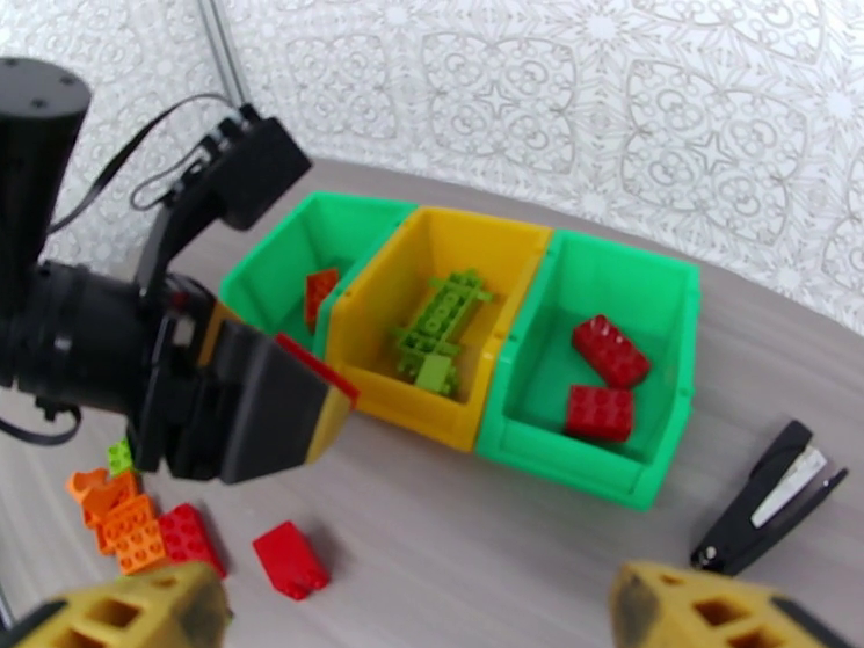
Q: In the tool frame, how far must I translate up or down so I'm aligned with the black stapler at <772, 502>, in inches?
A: Down by 4.6 in.
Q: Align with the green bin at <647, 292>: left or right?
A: Right.
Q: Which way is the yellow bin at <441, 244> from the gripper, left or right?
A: Right.
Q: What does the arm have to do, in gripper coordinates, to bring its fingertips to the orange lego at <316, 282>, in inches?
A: Left by 4.1 in, down by 2.3 in, forward by 14.7 in.
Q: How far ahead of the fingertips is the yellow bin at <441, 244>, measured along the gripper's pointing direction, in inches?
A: 14.2 in.
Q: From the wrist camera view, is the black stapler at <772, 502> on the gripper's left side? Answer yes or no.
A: No.
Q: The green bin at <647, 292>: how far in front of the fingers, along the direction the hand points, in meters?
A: 0.275 m.
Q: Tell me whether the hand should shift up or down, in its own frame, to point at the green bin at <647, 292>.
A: Down.
